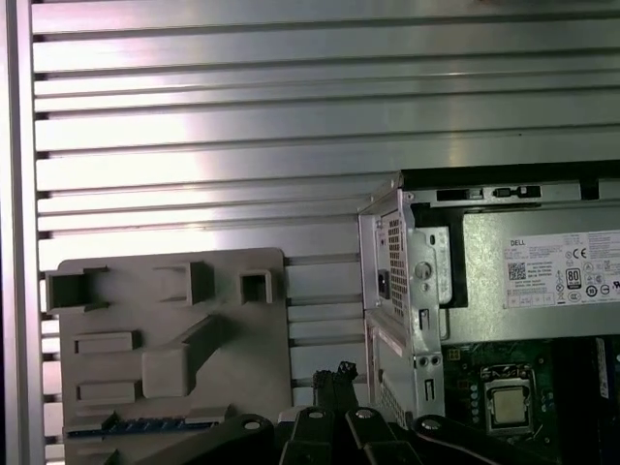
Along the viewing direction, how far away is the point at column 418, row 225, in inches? 8.4 inches
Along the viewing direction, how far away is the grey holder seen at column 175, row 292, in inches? 14.5 inches
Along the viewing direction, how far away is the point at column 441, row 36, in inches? 15.4 inches
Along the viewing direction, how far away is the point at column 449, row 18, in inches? 15.4 inches
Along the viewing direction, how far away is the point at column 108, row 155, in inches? 14.9 inches
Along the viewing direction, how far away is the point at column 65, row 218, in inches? 14.8 inches
